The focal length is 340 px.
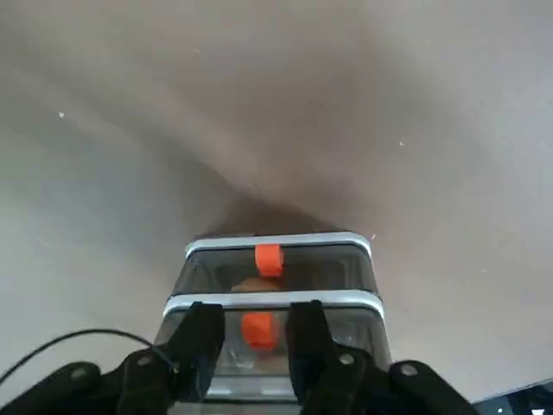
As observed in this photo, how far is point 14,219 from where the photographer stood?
0.786 ft

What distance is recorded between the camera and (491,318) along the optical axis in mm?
269

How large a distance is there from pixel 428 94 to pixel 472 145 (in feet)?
0.133

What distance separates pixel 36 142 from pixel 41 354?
0.914 feet

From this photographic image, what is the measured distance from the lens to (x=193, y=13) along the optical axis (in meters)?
0.151

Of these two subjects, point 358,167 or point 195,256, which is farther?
point 195,256

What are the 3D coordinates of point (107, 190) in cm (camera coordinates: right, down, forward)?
(-11.2, -1.3, 21.7)

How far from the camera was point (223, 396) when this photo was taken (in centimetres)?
15.0

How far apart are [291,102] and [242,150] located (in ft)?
0.132

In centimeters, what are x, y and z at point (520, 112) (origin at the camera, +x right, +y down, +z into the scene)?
(12.2, -5.0, 16.7)

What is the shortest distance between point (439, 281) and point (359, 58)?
17.3 cm

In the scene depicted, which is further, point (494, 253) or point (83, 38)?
point (494, 253)

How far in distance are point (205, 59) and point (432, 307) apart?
0.242m

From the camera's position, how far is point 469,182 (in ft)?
0.636

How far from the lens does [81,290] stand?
28.6 cm

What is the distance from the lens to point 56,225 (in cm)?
24.0

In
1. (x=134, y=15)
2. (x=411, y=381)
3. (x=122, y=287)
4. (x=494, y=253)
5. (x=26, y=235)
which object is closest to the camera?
(x=411, y=381)

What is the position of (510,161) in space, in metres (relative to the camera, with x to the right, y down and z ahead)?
(0.128, -0.028, 0.184)

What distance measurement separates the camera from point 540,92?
0.161 meters

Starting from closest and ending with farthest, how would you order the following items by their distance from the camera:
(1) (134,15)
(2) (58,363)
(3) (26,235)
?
1. (1) (134,15)
2. (3) (26,235)
3. (2) (58,363)

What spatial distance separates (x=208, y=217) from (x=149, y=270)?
7.9 cm

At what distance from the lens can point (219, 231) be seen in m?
0.233

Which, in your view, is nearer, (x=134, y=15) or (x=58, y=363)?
(x=134, y=15)
